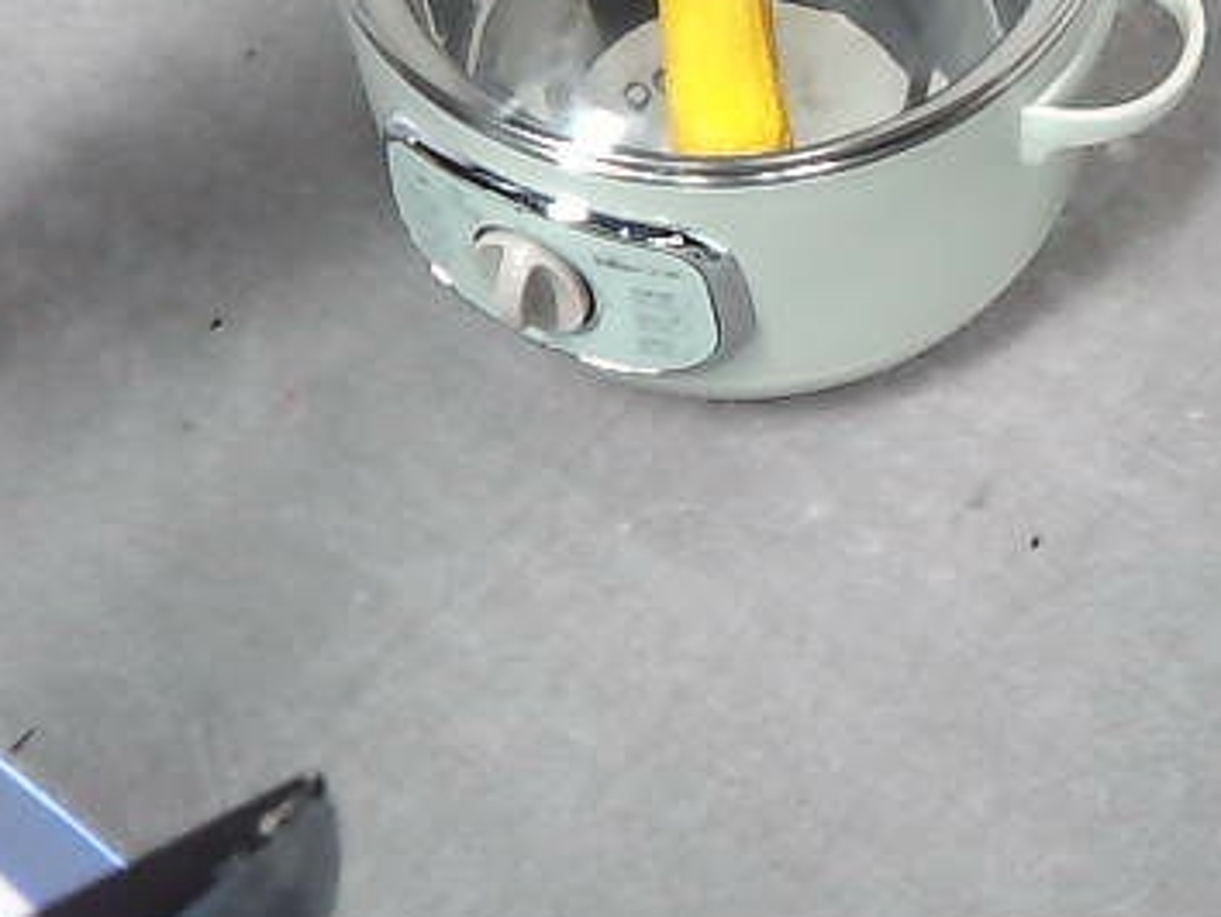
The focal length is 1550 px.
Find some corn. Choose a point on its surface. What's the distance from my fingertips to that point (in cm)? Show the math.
Where the fingertips would meet: at (843, 818), depth ≈ 13.4 cm
Corn: at (719, 22), depth ≈ 51.4 cm
Ahead = object depth - fingertip depth = 51.4 - 13.4 = 38.0 cm
Right of the fingertips ≈ -4.1 cm
Down from the fingertips ≈ -19.0 cm
Distance = √(ahead² + right² + down²) = √(38.0² + (-4.1)² + (-19.0)²) = 42.7 cm
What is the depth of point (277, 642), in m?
0.505
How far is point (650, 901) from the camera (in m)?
0.470
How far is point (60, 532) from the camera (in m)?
0.520
